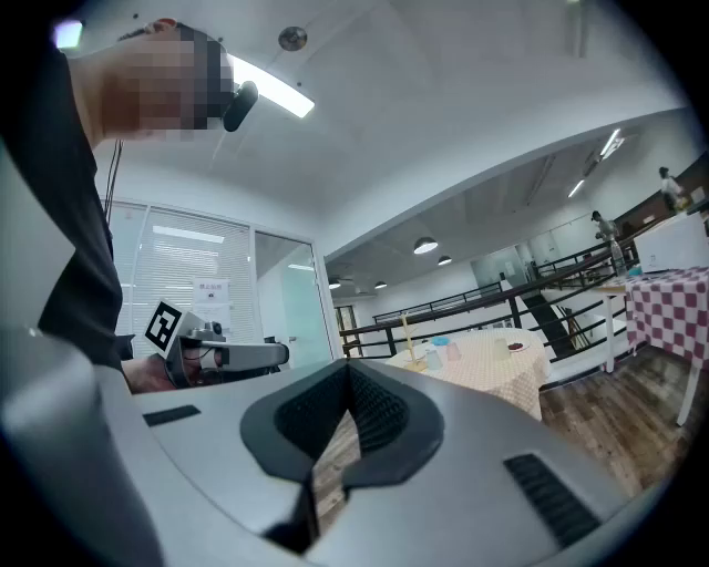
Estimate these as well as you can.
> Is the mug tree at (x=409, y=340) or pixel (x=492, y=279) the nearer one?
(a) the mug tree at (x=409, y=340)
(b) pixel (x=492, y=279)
a
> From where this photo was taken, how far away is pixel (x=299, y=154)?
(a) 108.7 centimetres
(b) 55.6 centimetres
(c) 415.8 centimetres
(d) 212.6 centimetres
d
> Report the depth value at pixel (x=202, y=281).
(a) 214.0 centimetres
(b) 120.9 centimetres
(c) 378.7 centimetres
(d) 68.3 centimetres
b
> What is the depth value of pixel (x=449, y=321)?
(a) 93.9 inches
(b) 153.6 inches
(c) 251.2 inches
c
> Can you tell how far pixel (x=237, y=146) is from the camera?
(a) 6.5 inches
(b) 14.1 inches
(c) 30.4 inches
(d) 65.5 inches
d
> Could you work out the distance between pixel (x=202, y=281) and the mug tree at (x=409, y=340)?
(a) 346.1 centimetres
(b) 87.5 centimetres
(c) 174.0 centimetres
c
